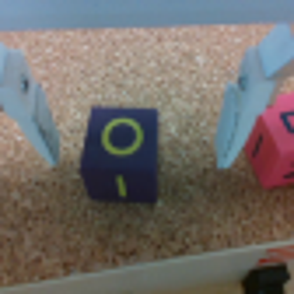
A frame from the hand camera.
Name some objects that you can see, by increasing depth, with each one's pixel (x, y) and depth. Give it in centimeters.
dark purple cube: [120, 145], 17.0 cm
pink cube: [271, 141], 17.2 cm

